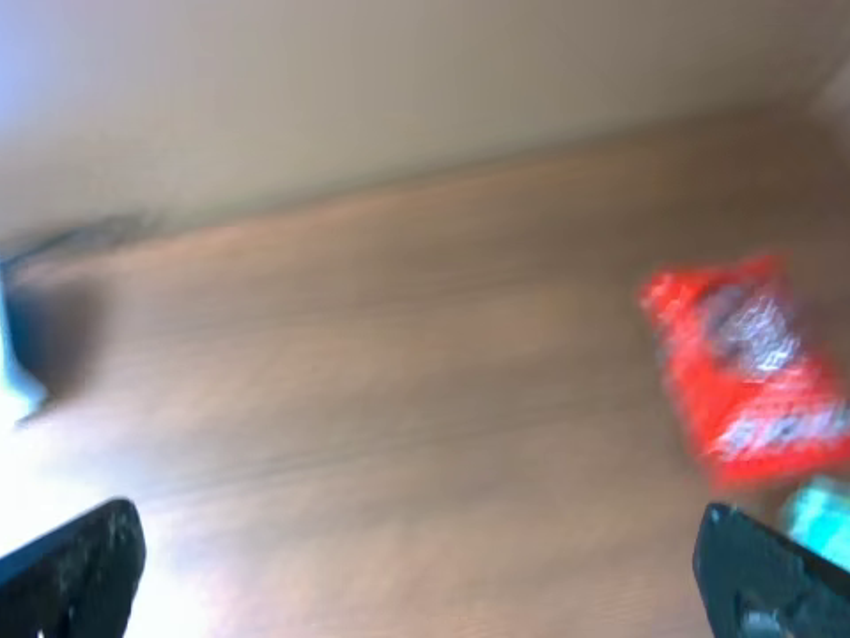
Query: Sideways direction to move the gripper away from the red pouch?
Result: Left
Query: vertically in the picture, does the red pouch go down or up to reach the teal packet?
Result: Down
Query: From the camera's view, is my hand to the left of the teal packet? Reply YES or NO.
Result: YES
